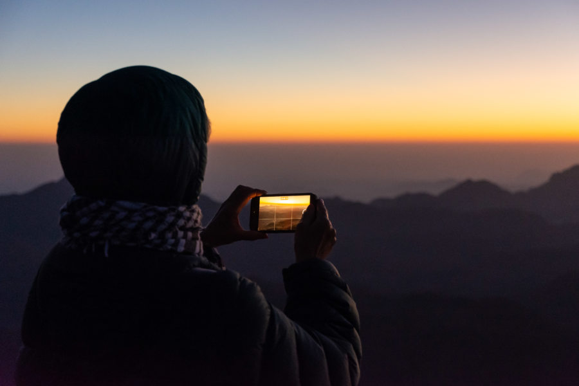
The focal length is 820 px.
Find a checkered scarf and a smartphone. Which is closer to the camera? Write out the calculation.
Checkered scarf: pixel (130, 225), depth ≈ 123.0 cm
Smartphone: pixel (278, 211), depth ≈ 170.3 cm
Compare the depths: 123.0 < 170.3
Closer to the camera: checkered scarf
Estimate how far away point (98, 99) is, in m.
1.243
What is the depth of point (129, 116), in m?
1.224
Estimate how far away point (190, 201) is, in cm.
130.3
